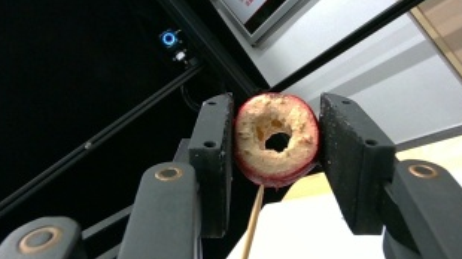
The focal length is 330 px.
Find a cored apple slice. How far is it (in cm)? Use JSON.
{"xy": [274, 115], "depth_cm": 8.9}
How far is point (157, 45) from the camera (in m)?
1.560
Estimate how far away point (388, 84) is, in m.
1.453
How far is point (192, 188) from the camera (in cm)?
6.3
